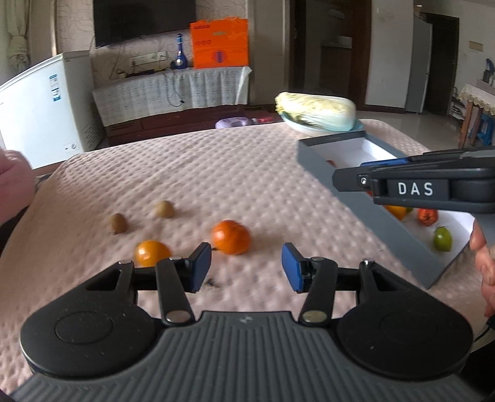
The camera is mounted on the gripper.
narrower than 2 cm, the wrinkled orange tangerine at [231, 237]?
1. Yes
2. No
2.
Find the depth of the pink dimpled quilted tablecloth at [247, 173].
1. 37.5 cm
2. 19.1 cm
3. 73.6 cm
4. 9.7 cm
1.
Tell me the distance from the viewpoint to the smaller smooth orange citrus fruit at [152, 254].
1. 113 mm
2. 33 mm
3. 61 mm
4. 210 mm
4.
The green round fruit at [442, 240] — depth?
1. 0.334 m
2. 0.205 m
2.
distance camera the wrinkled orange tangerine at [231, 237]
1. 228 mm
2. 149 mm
1.
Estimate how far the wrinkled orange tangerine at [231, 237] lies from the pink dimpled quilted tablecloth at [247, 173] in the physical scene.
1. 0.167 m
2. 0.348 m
1.
